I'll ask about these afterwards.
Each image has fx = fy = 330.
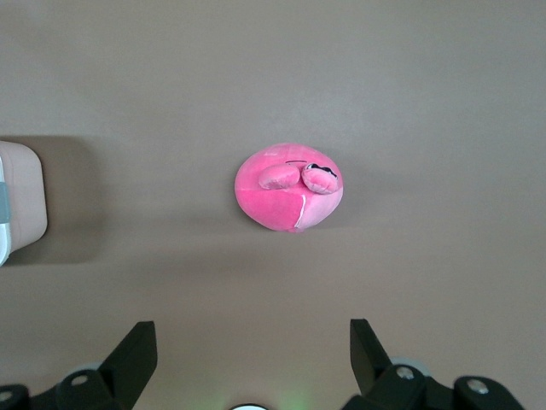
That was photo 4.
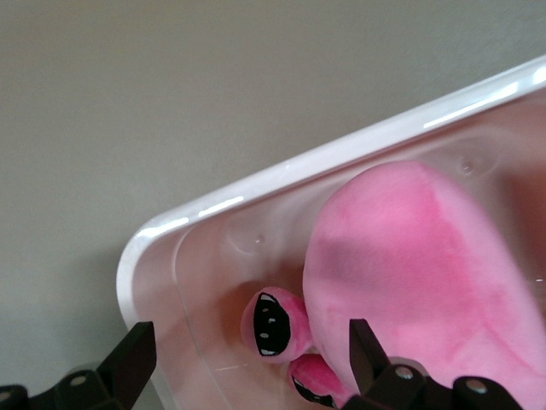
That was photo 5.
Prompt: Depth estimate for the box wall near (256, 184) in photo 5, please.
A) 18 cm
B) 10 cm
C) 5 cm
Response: A

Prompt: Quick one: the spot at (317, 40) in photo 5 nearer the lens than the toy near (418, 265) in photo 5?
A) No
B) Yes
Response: A

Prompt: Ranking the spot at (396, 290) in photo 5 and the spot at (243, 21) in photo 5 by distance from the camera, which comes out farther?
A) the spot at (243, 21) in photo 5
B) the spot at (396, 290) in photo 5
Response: A

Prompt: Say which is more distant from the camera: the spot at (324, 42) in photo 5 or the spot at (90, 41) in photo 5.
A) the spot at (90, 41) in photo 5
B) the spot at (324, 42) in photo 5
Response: A

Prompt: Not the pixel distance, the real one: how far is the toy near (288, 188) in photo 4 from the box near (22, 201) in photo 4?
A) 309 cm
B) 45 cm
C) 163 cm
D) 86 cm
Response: B

